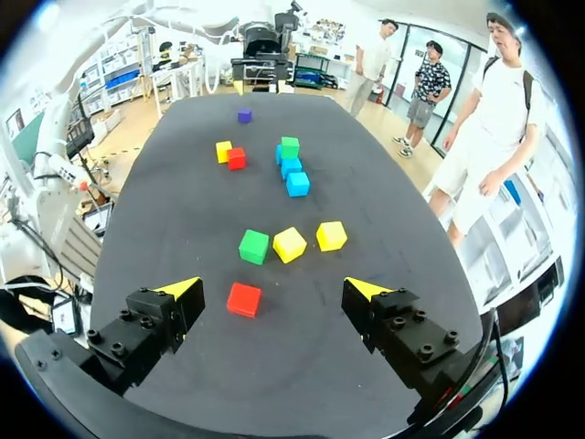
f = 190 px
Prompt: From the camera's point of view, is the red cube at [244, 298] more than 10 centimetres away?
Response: yes

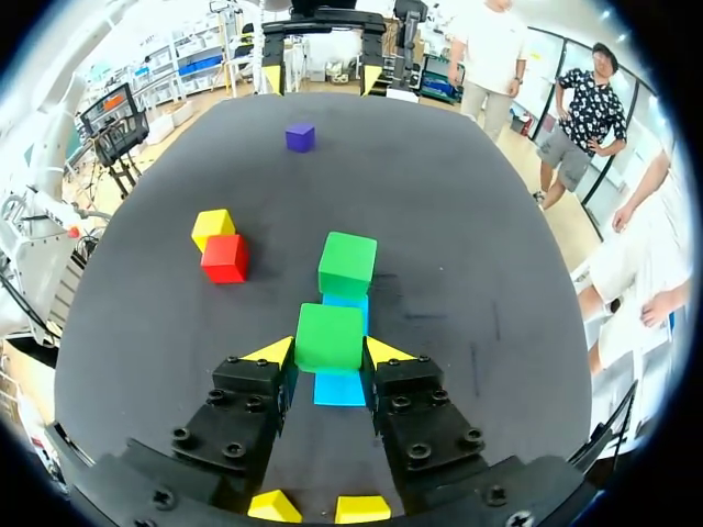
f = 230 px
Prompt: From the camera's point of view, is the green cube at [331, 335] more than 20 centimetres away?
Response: no

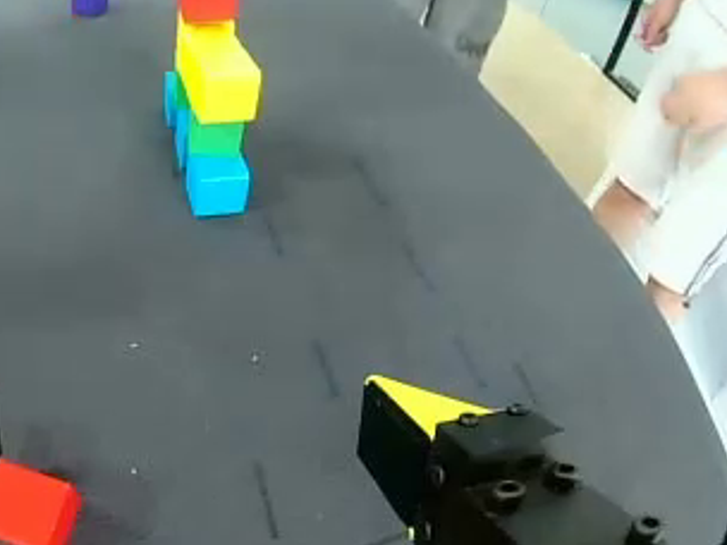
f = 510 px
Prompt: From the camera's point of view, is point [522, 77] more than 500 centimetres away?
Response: no

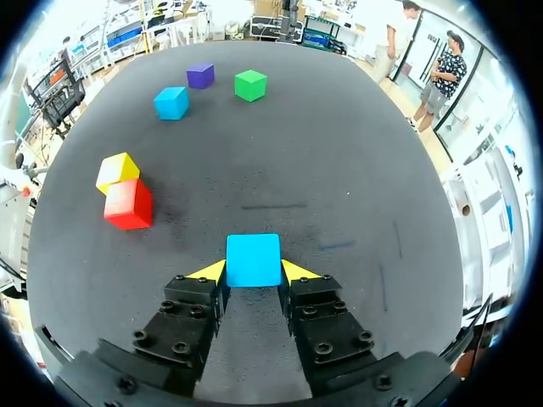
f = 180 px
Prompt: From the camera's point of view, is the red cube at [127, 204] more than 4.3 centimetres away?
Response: yes

